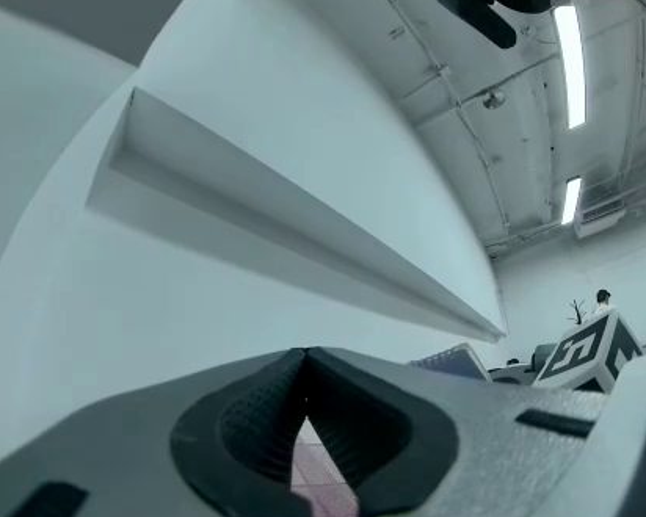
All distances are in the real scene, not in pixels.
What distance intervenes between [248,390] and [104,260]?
40.5 centimetres

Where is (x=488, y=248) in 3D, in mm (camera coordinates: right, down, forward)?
(3185, -137, 4138)

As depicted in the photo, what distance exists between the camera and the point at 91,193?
0.292 m

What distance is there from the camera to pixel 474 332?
7.311 ft

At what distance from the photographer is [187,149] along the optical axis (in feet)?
1.221

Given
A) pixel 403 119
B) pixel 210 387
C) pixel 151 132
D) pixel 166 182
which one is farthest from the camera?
pixel 403 119

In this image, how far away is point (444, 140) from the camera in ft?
6.992

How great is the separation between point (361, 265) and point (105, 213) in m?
0.767

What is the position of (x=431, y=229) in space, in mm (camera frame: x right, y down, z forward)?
(584, -147, 1216)

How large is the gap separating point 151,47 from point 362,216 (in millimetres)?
601

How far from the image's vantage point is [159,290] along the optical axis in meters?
0.363

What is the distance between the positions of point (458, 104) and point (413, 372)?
240.0 cm

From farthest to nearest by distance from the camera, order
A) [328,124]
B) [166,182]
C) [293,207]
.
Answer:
[328,124] > [293,207] > [166,182]

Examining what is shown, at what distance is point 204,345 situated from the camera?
40.2cm

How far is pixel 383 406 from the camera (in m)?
0.071

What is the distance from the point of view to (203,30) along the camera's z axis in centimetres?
36.1

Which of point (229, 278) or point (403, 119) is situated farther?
point (403, 119)

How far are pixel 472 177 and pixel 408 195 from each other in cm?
219.9

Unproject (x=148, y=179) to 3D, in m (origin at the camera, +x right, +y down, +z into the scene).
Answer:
(-0.345, -0.152, 0.380)

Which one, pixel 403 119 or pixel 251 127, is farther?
pixel 403 119

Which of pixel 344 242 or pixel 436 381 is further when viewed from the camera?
pixel 344 242

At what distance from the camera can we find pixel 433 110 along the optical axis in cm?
183.4

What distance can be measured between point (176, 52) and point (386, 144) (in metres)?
0.996
